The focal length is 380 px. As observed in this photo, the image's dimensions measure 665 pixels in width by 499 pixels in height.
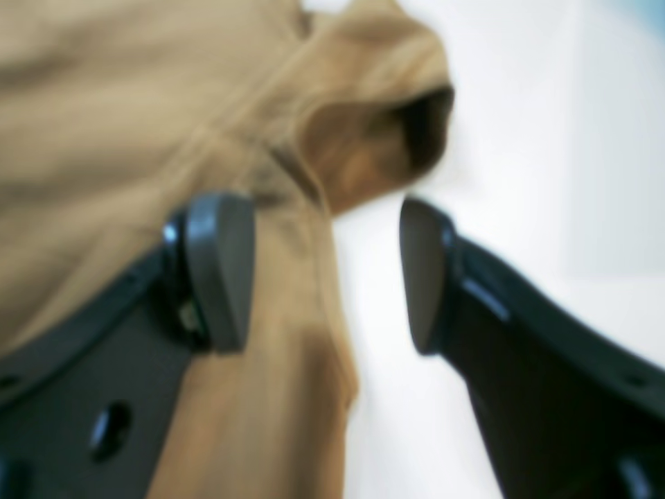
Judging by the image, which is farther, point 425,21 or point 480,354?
point 425,21

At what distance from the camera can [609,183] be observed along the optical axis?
23.7cm

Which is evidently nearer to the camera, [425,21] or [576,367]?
[576,367]

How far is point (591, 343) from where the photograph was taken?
0.060m

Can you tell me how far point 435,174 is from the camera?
0.215 metres

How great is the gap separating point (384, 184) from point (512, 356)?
14.2 cm

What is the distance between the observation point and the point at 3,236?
0.164 m

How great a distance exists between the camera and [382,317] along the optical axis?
191mm

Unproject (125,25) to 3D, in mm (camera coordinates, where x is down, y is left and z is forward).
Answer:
(-124, 115, 207)

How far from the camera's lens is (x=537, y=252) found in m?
0.215

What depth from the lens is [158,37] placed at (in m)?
0.210

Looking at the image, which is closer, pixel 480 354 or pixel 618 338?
pixel 480 354

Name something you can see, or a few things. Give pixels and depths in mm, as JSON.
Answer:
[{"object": "t-shirt", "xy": [89, 138], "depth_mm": 183}]

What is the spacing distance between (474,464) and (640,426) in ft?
0.509

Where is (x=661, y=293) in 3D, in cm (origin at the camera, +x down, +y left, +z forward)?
(2.5, -18.8, 21.9)

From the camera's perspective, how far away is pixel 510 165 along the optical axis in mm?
229

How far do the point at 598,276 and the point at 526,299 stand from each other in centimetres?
18.5

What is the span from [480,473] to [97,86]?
0.892ft
